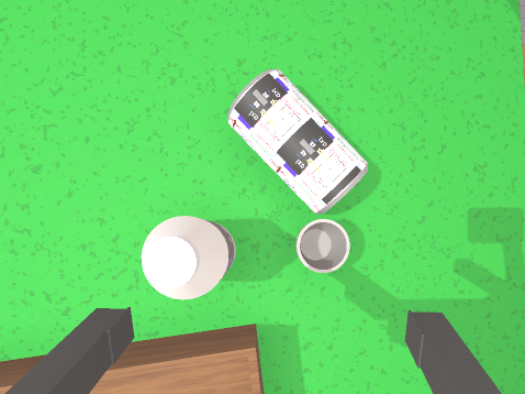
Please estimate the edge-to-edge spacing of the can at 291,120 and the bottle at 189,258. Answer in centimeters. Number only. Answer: 6.9
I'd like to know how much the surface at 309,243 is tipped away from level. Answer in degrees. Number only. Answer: 0
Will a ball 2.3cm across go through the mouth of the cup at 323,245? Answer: Yes.
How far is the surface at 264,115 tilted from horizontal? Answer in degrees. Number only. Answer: 21
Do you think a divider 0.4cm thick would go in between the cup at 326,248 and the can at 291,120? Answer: Yes.
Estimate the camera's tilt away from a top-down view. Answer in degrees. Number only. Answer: 6
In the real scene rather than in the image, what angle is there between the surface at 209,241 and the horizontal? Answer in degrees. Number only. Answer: 60
